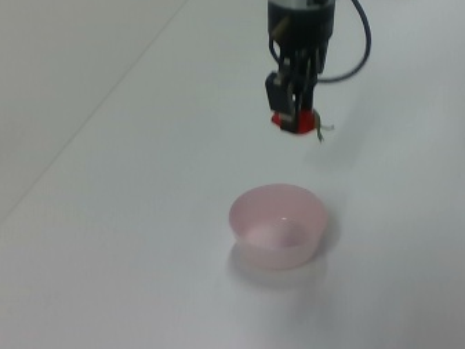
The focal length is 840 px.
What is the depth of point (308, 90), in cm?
102.1
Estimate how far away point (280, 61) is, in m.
0.937
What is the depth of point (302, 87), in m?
0.962
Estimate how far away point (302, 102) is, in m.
1.036
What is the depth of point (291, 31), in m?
0.910
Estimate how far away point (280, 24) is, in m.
0.912
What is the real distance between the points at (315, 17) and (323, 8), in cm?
1.5
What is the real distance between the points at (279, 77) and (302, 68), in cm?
4.0
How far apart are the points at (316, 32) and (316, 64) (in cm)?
7.9
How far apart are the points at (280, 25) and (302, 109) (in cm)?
16.1
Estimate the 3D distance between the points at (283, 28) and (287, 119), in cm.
12.5
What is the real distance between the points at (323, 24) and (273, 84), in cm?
8.5
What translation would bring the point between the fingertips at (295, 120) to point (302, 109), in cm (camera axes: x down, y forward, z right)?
-1.4, 1.3, 1.0
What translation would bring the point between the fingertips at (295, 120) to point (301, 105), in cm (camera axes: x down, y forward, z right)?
-1.9, 1.0, 0.8
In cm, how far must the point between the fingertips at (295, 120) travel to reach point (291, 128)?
3.1
